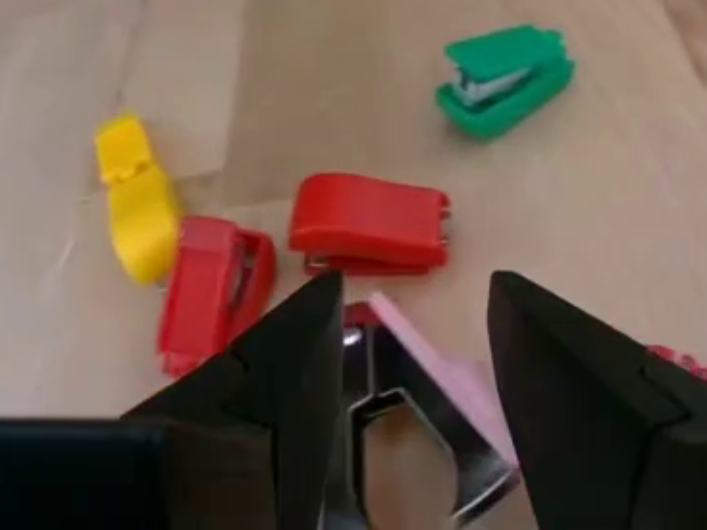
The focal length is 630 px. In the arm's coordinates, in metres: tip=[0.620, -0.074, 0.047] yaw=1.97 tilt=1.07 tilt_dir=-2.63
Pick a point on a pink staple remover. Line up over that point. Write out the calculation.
Pink staple remover: pixel (420, 361)
Spot straight below the gripper: (435, 369)
Error right in the image: about -0.002 m
Error up in the image: about 0.002 m
Image right, in the arm's axes = (cos(yaw), sin(yaw)) = (cos(1.97), sin(1.97)) = (-0.389, 0.921)
Image up, in the arm's axes = (-sin(yaw), cos(yaw)) = (-0.921, -0.389)
Move = error right * image right + error up * image up = -0.002 * (-0.389, 0.921) + 0.002 * (-0.921, -0.389) = (-0.001, -0.003) m
Target = tip + move = (0.620, -0.074) + (-0.001, -0.003) = (0.619, -0.077) m
Length of the move = sqrt((-0.001)^2 + (-0.003)^2) = 0.003 m
Lined up before the move (within 0.02 m)? 0.003 < 0.02, so yes
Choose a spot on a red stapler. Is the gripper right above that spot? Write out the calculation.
Red stapler: pixel (370, 222)
Spot straight below the gripper: (435, 369)
Error right in the image: about -0.012 m
Error up in the image: about 0.034 m
Image right, in the arm's axes = (cos(yaw), sin(yaw)) = (cos(1.97), sin(1.97)) = (-0.389, 0.921)
Image up, in the arm's axes = (-sin(yaw), cos(yaw)) = (-0.921, -0.389)
Move = error right * image right + error up * image up = -0.012 * (-0.389, 0.921) + 0.034 * (-0.921, -0.389) = (-0.027, -0.024) m
Target = tip + move = (0.620, -0.074) + (-0.027, -0.024) = (0.593, -0.098) m
Length of the move = sqrt((-0.027)^2 + (-0.024)^2) = 0.036 m
Lined up (within 0.02 m)? 0.036 >= 0.02, so no
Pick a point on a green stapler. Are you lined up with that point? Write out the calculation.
Green stapler: pixel (507, 79)
Spot straight below the gripper: (435, 369)
Error right in the image: about 0.028 m
Error up in the image: about 0.076 m
Image right, in the arm's axes = (cos(yaw), sin(yaw)) = (cos(1.97), sin(1.97)) = (-0.389, 0.921)
Image up, in the arm's axes = (-sin(yaw), cos(yaw)) = (-0.921, -0.389)
Move = error right * image right + error up * image up = 0.028 * (-0.389, 0.921) + 0.076 * (-0.921, -0.389) = (-0.081, -0.004) m
Target = tip + move = (0.620, -0.074) + (-0.081, -0.004) = (0.539, -0.078) m
Length of the move = sqrt((-0.081)^2 + (-0.004)^2) = 0.081 m
Lined up (within 0.02 m)? 0.081 >= 0.02, so no
